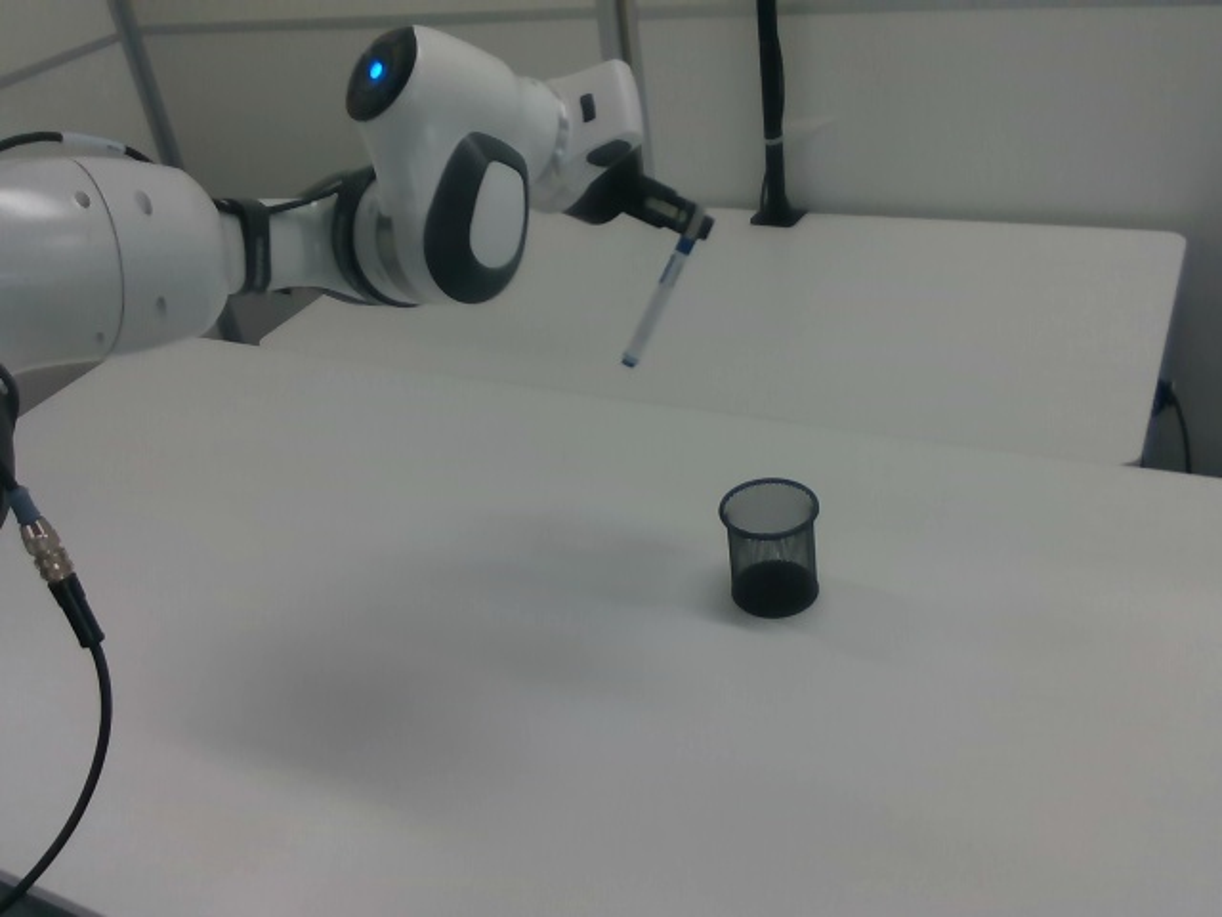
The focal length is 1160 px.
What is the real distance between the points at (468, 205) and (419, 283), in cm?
6.6
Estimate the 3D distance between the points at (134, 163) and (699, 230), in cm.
51.1
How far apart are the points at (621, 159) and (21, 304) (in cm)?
46.9
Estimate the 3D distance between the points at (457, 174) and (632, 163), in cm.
19.0
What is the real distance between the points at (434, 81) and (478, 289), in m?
0.139
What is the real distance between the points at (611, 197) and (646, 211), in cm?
3.8
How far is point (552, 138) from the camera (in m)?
0.837
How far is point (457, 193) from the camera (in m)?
0.768
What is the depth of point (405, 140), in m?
0.760
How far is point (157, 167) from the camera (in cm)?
63.5
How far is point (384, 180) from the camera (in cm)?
77.7
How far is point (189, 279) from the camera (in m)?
0.628
